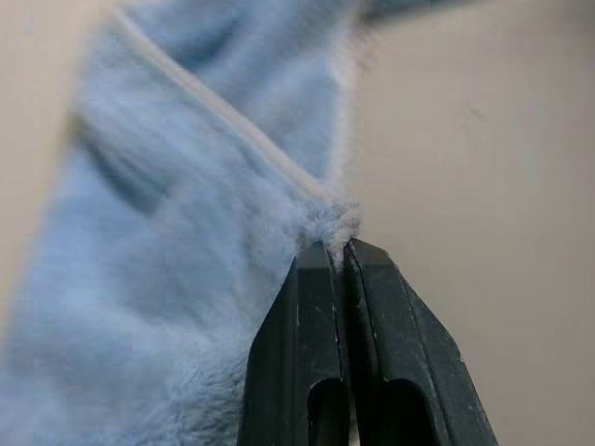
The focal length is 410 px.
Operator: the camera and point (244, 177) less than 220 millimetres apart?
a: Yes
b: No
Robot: a: Yes
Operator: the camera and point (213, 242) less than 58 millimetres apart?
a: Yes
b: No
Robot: b: No
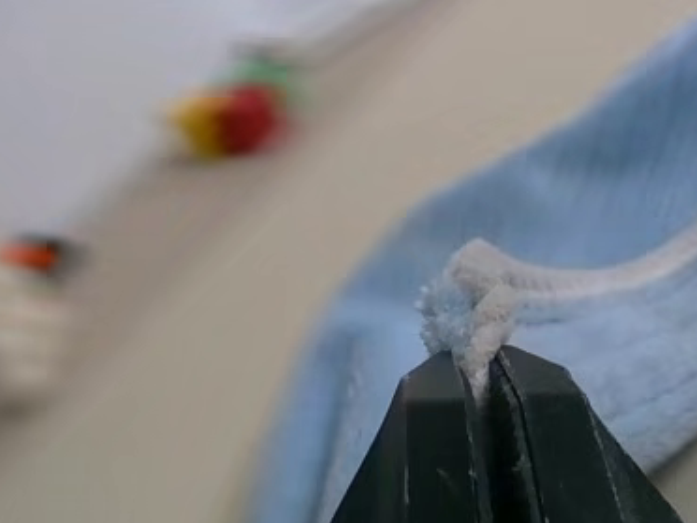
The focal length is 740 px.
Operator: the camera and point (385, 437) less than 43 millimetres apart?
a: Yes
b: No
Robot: b: No
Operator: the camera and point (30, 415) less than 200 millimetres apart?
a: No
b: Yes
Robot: a: No
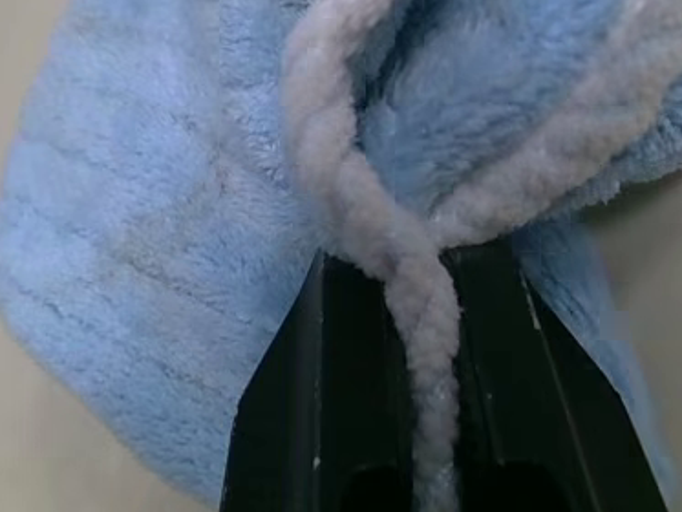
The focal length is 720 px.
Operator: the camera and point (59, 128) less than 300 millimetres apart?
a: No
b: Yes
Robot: b: Yes
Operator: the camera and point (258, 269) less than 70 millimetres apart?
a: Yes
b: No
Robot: b: No
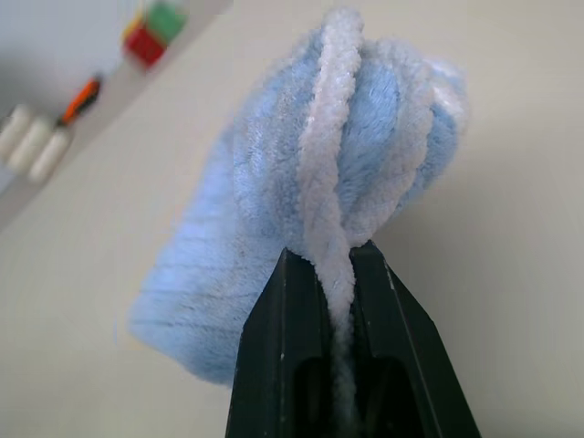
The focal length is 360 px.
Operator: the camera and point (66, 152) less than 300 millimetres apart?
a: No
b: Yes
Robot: a: No
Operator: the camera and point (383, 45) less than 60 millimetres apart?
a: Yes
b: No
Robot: b: No
